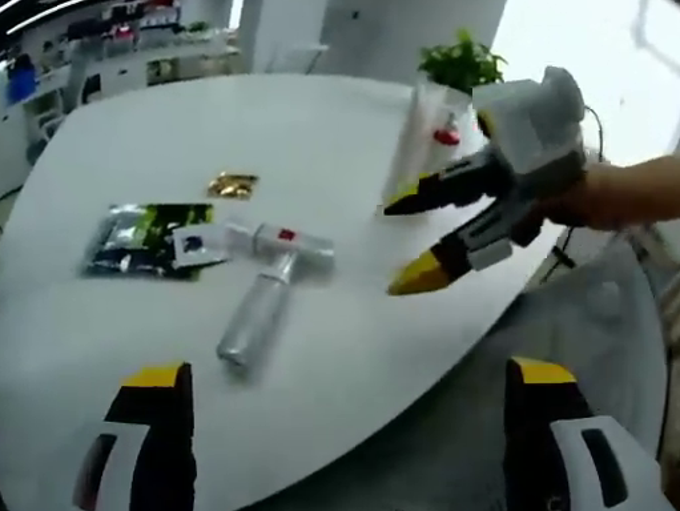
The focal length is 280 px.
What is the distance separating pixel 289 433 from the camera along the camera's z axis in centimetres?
17.4

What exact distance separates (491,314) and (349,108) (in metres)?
0.701

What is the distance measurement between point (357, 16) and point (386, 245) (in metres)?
3.378

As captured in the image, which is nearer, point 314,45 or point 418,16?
point 314,45

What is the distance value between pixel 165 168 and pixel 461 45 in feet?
3.548

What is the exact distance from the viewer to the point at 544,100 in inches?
4.37

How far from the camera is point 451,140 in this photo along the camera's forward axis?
1.019 ft

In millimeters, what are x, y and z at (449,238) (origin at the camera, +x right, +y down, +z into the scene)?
(80, -12, 196)

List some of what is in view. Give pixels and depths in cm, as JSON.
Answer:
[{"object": "white table", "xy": [326, 357], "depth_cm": 22.5}, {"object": "white tube", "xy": [418, 149], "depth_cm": 30.4}, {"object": "red-collared bottle", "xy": [451, 131], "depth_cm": 30.8}]

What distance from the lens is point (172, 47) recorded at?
6.562 ft

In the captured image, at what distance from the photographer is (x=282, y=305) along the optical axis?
25.3cm

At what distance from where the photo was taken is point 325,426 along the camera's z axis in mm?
183

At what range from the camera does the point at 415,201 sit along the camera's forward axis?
0.257 m

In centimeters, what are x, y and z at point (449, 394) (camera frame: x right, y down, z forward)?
(9.5, 12.3, 21.3)

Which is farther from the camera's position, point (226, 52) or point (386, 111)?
point (226, 52)

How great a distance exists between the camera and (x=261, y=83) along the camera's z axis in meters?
0.856

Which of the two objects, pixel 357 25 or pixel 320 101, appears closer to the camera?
pixel 320 101

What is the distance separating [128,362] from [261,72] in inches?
112.61
